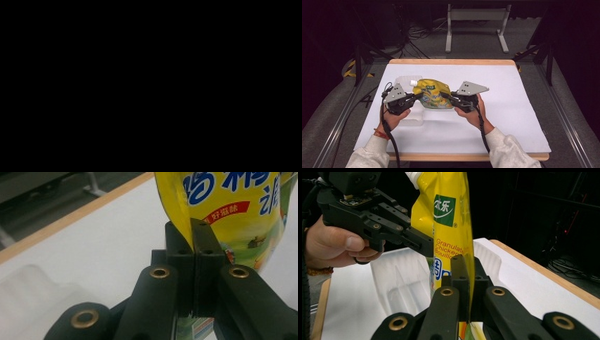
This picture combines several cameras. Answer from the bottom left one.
Prompt: Is it the case that the surface at (227, 206) is closer to the camera than the surface at (32, 290)? Write 1 for yes and 0 for no.
Response: 1

Prompt: Depth-wise, which is further back, the pouch at (231, 176) or the surface at (294, 285)? Answer in a sentence.
Response: The surface at (294, 285) is farther.

Prompt: Where along the depth axis is the surface at (3, 191), counting from the camera? Use inches. Tell me briefly.
Response: 60.9 inches.

Prompt: What's the distance to the surface at (5, 260) from the camera position? Use inches. Answer in a sentence.
Response: The camera is 16.5 inches from the surface at (5, 260).

Prompt: Does the surface at (250, 323) sit beyond the 3 inches mark from the camera? Write 1 for yes and 0 for no.
Response: 0

